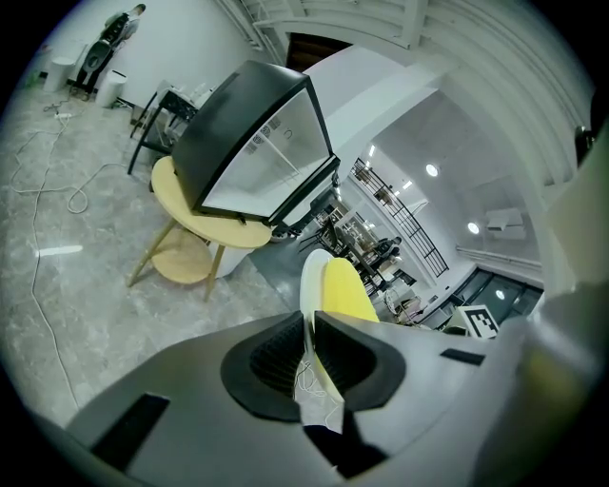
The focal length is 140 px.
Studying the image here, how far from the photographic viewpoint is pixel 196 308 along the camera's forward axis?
0.760 metres

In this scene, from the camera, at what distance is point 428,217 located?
5.169 meters

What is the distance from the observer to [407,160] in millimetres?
4424

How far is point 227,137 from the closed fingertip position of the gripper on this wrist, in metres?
0.414

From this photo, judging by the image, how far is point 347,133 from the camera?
0.689 meters

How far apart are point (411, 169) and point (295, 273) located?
621.6 cm

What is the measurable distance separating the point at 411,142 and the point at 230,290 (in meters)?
6.480

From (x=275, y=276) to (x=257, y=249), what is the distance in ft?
0.985

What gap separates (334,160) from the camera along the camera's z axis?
60.4cm

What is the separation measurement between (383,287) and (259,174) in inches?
184.34

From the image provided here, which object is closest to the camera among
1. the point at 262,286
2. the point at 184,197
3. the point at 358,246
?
the point at 184,197

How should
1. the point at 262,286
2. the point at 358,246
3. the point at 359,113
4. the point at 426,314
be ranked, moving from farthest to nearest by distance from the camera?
the point at 426,314 > the point at 358,246 > the point at 262,286 > the point at 359,113

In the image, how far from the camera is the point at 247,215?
22.45 inches

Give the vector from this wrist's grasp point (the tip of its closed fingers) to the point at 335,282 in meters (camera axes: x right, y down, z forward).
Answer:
(0.021, -0.014, 0.027)

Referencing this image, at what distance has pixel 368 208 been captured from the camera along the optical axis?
5.716 meters

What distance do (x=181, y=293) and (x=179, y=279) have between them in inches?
11.53

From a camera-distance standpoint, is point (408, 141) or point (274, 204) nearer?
point (274, 204)

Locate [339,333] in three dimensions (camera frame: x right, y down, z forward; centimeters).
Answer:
(2.0, 5.5, 7.7)

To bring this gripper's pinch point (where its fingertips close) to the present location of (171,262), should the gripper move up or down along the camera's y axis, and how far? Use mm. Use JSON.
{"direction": "down", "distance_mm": 45}

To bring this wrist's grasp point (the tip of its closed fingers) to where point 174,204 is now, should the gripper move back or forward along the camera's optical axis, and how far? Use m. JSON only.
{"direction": "forward", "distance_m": 0.203}

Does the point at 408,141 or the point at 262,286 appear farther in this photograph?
the point at 408,141

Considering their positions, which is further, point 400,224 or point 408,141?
point 400,224

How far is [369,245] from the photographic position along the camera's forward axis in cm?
234.8

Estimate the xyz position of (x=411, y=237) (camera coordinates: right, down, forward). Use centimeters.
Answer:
(473.0, -25.2, 557.5)

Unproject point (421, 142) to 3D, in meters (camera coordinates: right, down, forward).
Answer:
(3.925, -3.437, 3.492)

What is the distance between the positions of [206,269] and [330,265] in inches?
33.38

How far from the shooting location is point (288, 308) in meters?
1.068
